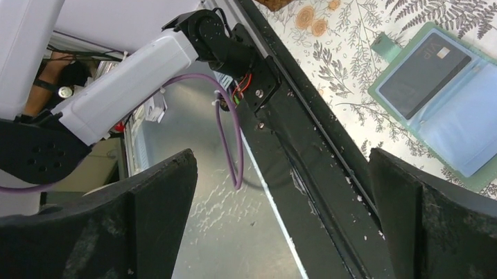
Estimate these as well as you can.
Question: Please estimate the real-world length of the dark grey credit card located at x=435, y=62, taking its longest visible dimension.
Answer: 8.5 centimeters or so.

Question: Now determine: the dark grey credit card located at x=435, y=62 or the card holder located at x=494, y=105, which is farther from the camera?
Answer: That's the dark grey credit card.

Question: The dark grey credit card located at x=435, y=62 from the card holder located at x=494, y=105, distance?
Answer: Around 7.2 centimeters, point to point.

